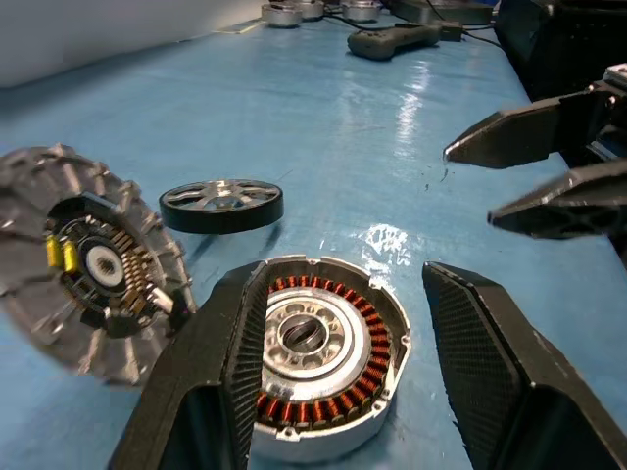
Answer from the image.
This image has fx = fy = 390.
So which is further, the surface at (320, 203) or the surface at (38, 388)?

surface at (320, 203)

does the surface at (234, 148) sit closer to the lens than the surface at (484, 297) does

no

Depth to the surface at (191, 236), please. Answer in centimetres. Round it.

27

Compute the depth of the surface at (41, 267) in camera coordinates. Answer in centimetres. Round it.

11

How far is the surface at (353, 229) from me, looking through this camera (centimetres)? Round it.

28

